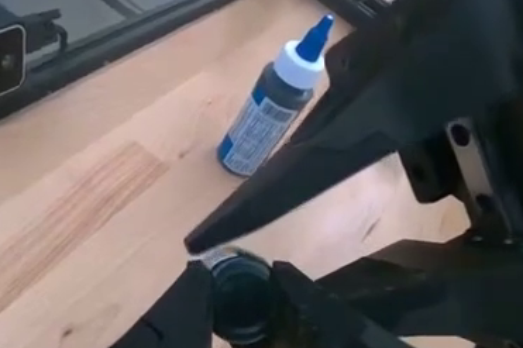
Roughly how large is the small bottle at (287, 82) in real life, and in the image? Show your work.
Actual size ≈ 11.6 cm
Opposite edges: (234, 174), (326, 16)
Size in pixels = sqrt((326 - 234)^2 + (174 - 16)^2) = 183 px
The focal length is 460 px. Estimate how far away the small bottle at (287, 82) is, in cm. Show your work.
Distance = focal length * actual size / size in pixels = 460 * 11.6 / 183 = 29.2 cm
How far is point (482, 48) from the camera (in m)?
0.106
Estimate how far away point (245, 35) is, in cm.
44.7
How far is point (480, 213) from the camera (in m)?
0.143
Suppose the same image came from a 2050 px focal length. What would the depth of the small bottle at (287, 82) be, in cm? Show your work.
Distance = focal length * actual size / size in pixels = 2050 * 11.6 / 183 = 129.9 cm
